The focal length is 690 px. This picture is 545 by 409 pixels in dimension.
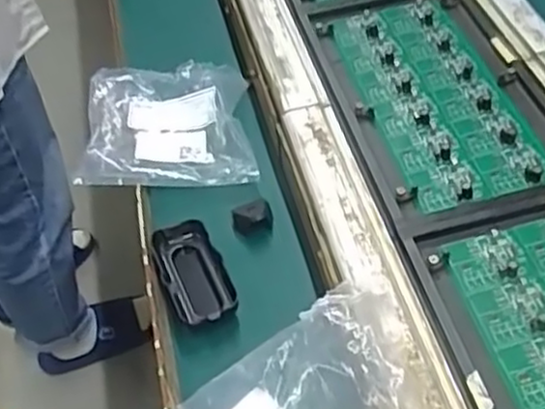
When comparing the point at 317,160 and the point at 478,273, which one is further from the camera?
the point at 317,160

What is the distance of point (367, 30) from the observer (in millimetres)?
755

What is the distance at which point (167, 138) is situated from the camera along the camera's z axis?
2.381 ft

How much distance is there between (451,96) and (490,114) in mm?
44

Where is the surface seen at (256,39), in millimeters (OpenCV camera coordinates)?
(-17, -181, 763)

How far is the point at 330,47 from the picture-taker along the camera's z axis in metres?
0.754

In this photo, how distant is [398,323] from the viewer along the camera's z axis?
1.616ft

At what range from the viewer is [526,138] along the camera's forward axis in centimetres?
62.8

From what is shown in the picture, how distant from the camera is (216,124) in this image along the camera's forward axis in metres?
0.727

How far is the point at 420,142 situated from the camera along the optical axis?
641 millimetres

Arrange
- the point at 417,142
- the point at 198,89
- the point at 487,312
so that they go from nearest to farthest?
the point at 487,312 < the point at 417,142 < the point at 198,89

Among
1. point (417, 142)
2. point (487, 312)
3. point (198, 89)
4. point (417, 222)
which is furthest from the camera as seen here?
point (198, 89)

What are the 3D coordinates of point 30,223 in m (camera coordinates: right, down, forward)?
(-0.366, 0.029, 1.065)

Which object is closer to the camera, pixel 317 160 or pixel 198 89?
pixel 317 160

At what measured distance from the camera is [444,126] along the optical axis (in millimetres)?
651

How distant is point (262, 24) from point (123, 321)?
2.514 ft

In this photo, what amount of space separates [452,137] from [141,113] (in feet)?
1.069

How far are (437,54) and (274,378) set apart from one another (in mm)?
404

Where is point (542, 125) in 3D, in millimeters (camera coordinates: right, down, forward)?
(249, -73, 633)

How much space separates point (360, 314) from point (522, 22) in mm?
412

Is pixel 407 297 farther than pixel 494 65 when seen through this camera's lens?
No

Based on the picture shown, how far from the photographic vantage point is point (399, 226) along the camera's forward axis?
1.877 feet

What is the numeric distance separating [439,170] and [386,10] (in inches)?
9.91
